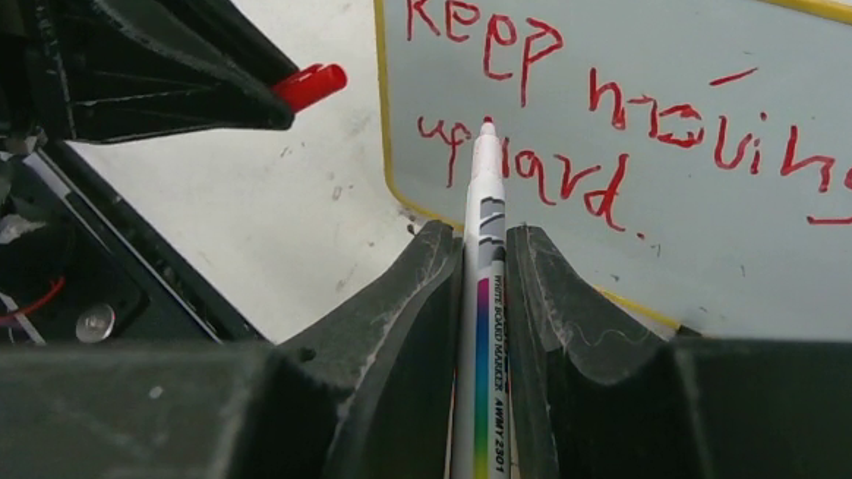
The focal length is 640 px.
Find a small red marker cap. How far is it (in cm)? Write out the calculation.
Pixel: (319, 81)
Opposite edges: (282, 100), (341, 68)
Span in the image = √((341 − 282)² + (100 − 68)²) = 67 px
Real span ≈ 2.8 cm
Depth = focal length × real span ÷ span in the image = 640 × 2.8 ÷ 67 = 26.7 cm
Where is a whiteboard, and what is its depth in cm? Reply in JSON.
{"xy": [760, 134], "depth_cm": 28.1}
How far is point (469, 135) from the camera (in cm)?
37.4
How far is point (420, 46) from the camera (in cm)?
35.5
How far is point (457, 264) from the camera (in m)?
0.11
